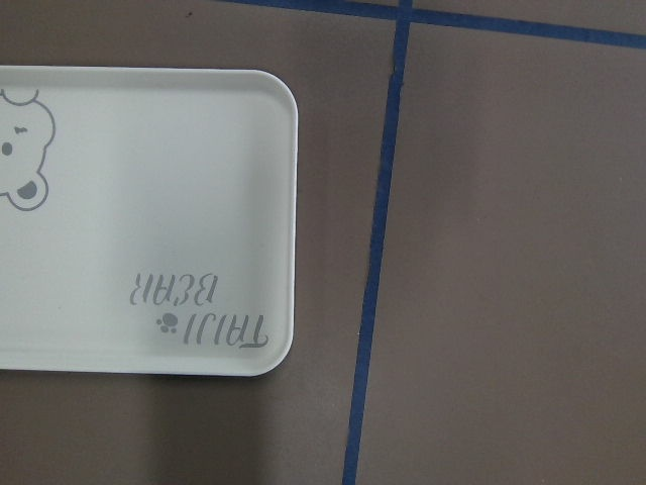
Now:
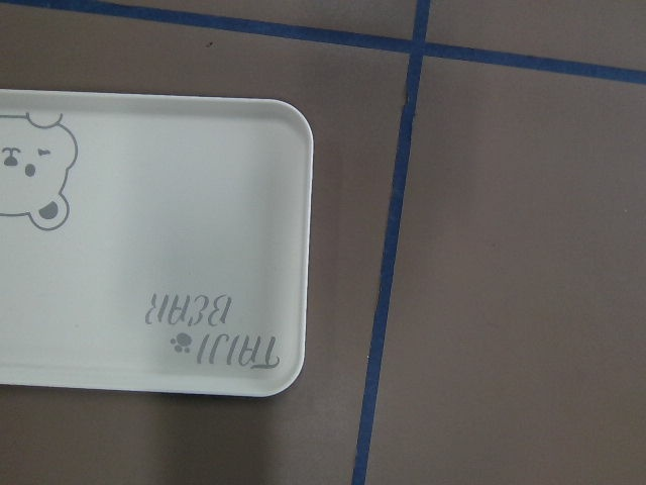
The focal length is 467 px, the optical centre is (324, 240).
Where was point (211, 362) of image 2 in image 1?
[198, 342]
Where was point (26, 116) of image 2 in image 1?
[2, 93]
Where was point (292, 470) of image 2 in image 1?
[283, 450]
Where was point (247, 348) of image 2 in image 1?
[235, 327]
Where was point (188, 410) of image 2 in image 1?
[176, 392]
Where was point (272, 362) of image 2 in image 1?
[260, 340]
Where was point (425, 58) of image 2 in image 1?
[412, 24]
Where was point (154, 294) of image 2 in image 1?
[139, 274]
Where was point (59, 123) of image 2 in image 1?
[35, 100]
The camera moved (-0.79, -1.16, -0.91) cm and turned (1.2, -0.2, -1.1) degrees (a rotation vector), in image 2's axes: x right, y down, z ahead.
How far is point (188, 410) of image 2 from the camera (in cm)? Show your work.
Same point in image 1: (176, 392)
Lens distortion: small
With the camera's turn undone = (176, 392) rotated by (-1.2, 0.2, 1.1) degrees = (174, 400)
Disparity in x = 174 - 188 = -14 px
Pixels from centre = 174 - 324 = -150 px
Depth = (focal length * move right - pixels from centre * move ahead) / disparity = (467 * (-0.79) - (-150) * (-0.91)) / (-14) = (-368.93 - 136.5) / (-14) = -505.43 / (-14) = 36.1 cm
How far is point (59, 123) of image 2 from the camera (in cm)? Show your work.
Same point in image 1: (35, 100)
Lens distortion: small
With the camera's turn undone = (35, 100) rotated by (-1.2, 0.2, 1.1) degrees = (42, 105)
Disparity in y = 105 - 123 = -18 px
Pixels from centre = 105 - 240 = -135 px
Depth = (focal length * move down - pixels from centre * move ahead) / disparity = (467 * (-1.16) - (-135) * (-0.91)) / (-18) = (-541.72 - 122.85) / (-18) = -664.57 / (-18) = 36.9 cm
